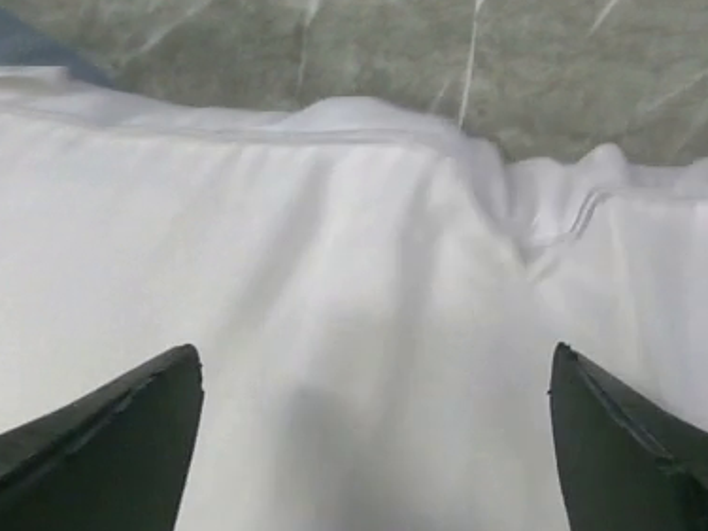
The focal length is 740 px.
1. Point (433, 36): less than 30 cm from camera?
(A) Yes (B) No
(B) No
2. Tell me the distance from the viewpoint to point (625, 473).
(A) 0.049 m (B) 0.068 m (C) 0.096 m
(C) 0.096 m
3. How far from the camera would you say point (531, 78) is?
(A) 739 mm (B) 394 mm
(B) 394 mm
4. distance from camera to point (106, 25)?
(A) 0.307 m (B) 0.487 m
(B) 0.487 m
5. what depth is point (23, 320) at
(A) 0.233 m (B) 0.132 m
(A) 0.233 m
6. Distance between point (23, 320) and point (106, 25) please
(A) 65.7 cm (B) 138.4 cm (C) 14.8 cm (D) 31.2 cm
(D) 31.2 cm
